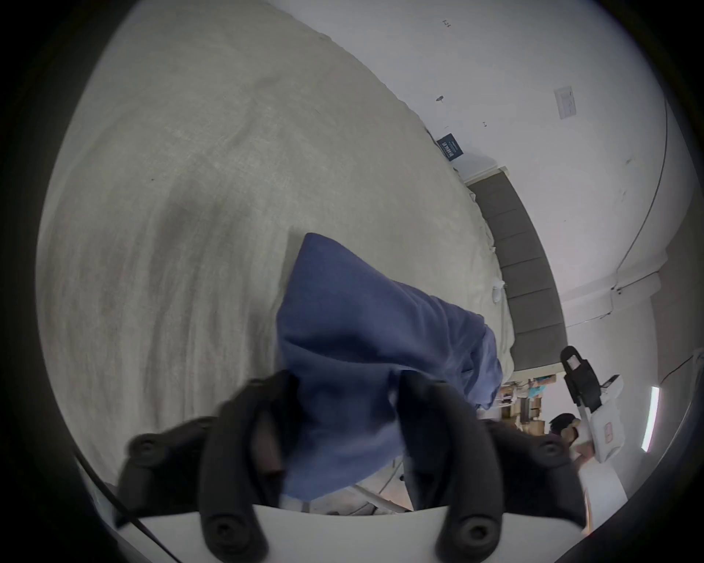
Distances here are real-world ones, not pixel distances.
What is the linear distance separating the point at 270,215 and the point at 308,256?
0.035 metres

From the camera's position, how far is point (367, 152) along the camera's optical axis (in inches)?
9.00

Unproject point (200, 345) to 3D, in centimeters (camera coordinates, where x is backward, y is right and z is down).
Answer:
(-7.2, -6.6, 2.8)

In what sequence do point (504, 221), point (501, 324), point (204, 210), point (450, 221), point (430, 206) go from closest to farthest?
1. point (204, 210)
2. point (430, 206)
3. point (450, 221)
4. point (501, 324)
5. point (504, 221)

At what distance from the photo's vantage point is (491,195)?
976mm

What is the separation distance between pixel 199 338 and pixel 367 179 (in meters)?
0.213

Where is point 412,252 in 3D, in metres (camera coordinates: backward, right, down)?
(-0.245, 0.073, -0.037)

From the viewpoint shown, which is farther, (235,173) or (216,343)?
(235,173)

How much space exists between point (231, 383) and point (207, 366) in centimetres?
1.4

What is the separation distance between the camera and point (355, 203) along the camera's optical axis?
0.596ft

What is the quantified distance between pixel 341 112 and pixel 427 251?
0.749 ft

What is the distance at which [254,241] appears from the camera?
10.5cm

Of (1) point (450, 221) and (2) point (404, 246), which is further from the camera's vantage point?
(1) point (450, 221)

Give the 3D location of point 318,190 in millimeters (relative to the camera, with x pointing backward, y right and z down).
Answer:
(-151, -27, -72)

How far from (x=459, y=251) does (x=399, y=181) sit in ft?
0.835

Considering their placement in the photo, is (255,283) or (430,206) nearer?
(255,283)

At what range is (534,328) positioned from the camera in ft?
2.154

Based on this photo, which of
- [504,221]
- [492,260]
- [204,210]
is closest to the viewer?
[204,210]

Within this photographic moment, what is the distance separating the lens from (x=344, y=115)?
0.215 metres

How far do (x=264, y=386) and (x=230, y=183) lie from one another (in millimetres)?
111

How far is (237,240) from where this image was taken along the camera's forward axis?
0.318 feet

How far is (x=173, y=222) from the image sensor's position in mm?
72

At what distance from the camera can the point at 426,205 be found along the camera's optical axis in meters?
0.338
